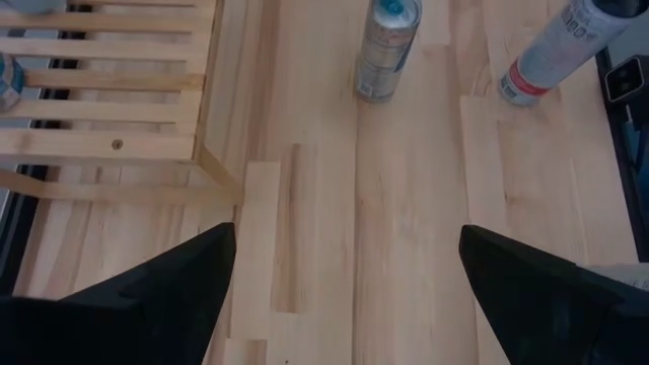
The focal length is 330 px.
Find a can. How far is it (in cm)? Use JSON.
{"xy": [591, 20], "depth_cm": 29.9}
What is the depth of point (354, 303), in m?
0.368
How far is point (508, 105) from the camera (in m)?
0.438
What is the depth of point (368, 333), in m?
0.360
